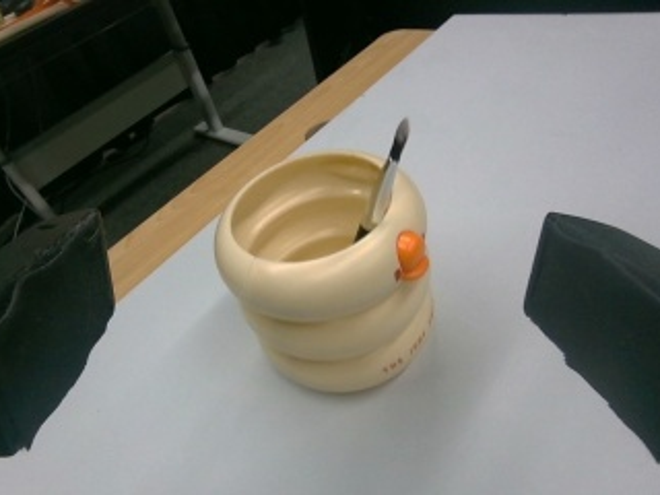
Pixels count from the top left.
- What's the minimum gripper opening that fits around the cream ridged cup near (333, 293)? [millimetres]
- Maybe 90 mm.
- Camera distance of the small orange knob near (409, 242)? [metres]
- Depth: 0.186 m.
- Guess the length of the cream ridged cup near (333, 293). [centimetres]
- It's 12.7 cm long.
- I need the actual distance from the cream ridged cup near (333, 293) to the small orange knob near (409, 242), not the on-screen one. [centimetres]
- Best guess: 3.8 cm.
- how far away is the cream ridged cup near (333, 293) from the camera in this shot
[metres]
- Roughly 0.186 m.
